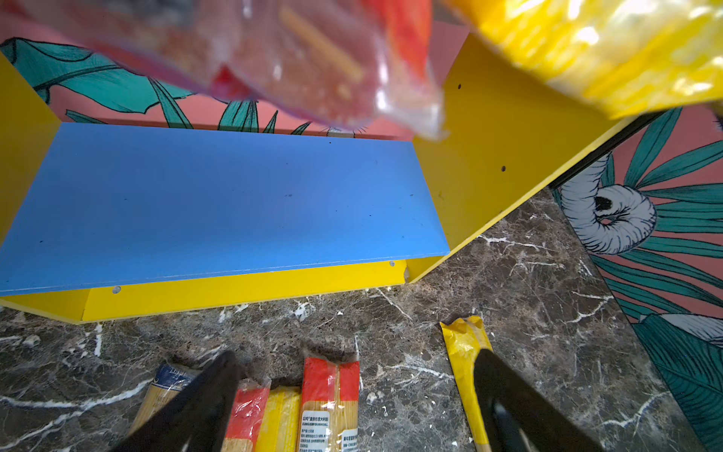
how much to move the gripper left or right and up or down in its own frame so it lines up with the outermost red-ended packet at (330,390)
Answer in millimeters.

33 millimetres to the left; 253 millimetres down.

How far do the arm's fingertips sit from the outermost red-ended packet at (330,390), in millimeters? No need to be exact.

About 292 millimetres.

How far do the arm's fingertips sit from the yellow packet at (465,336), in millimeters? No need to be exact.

About 402 millimetres.

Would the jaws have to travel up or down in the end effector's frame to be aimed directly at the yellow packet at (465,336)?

Down.

